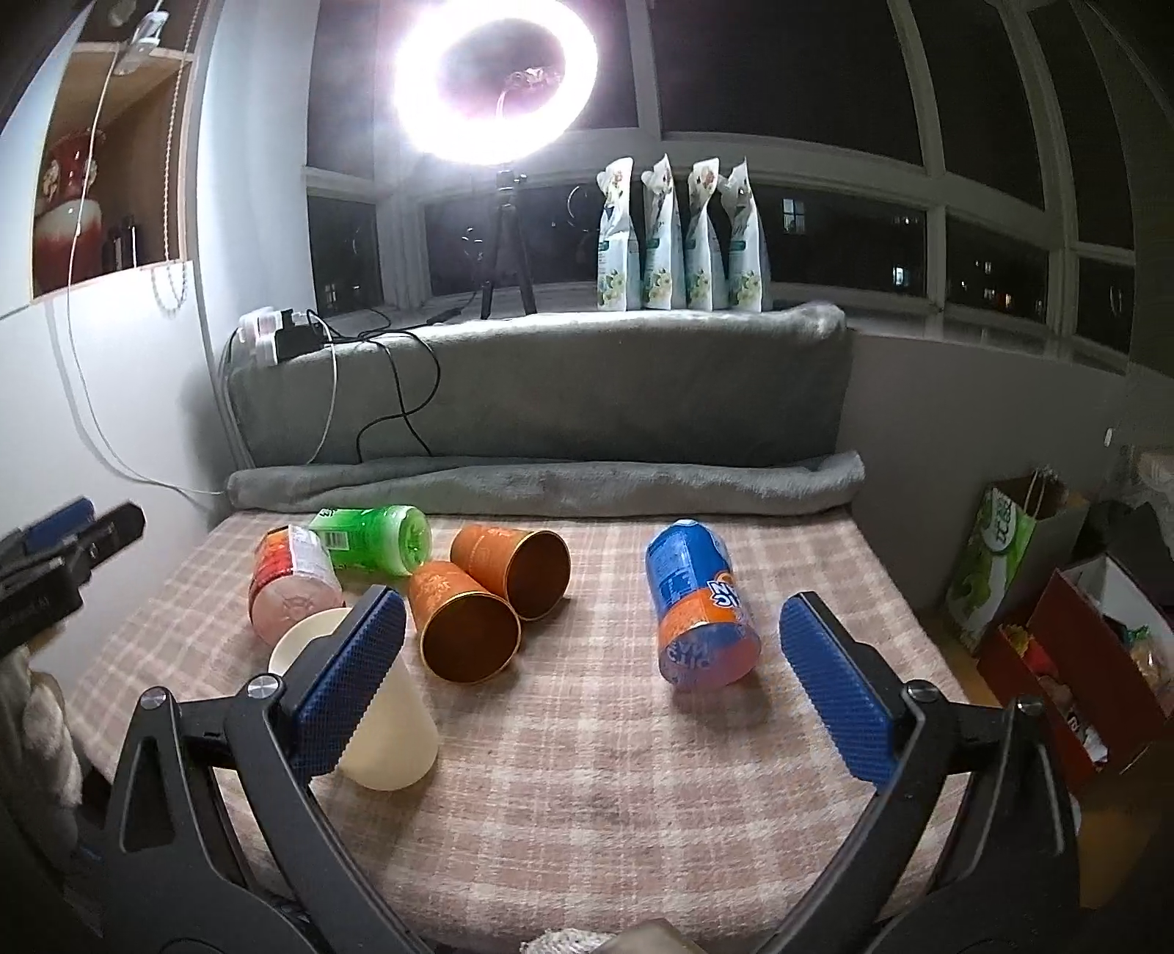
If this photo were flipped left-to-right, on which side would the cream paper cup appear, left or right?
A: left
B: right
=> B
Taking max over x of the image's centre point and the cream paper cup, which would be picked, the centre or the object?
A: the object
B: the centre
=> B
